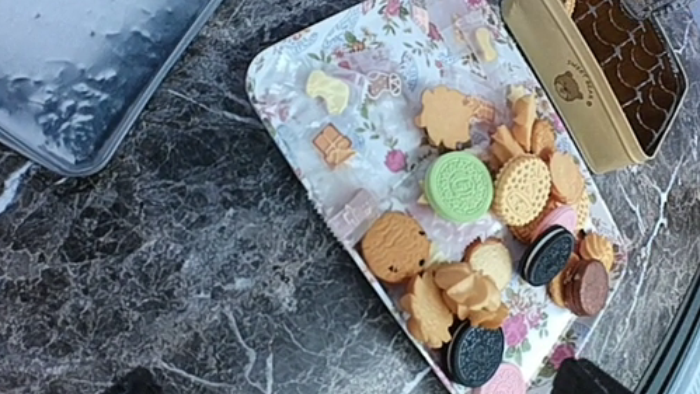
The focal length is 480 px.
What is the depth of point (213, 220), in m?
0.24
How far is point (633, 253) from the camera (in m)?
0.40
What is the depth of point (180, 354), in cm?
21.1
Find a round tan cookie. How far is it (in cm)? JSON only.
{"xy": [396, 248], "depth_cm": 26.5}
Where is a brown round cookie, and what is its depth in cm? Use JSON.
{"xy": [585, 288], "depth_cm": 31.1}
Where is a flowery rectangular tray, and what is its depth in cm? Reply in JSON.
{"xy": [408, 41], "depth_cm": 32.5}
